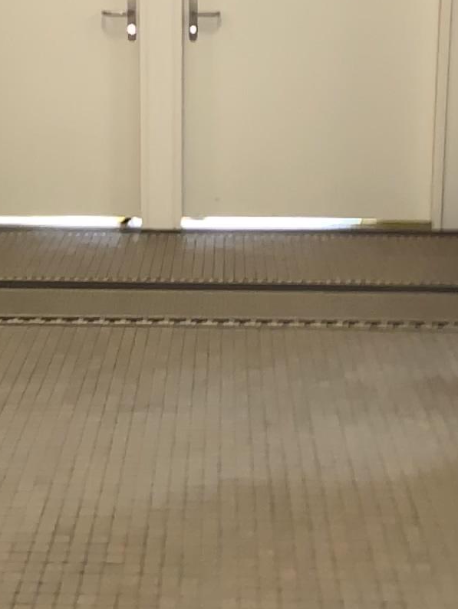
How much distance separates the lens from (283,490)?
3.17 m

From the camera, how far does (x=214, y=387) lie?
152 inches

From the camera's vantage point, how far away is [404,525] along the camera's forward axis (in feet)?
9.85

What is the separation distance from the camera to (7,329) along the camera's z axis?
435cm

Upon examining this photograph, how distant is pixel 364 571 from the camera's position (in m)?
2.80

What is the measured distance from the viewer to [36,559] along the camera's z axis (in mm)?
2822

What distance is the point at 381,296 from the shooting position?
15.5ft

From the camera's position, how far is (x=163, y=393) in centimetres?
381
